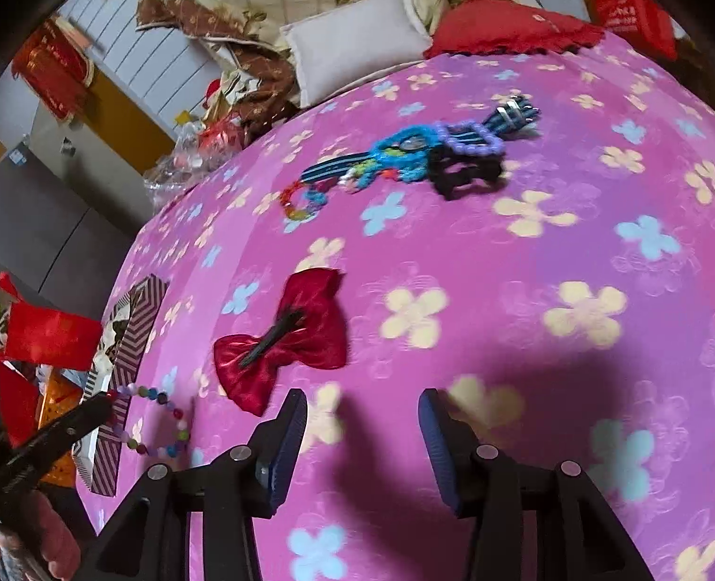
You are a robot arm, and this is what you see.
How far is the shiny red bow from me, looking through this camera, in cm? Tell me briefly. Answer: From where the picture was taken, the shiny red bow is about 16.9 centimetres away.
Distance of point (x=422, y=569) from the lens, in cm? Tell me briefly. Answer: From the viewpoint of this photo, point (x=422, y=569) is 7.6 centimetres away.
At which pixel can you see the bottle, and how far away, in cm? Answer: There isn't a bottle in this view.
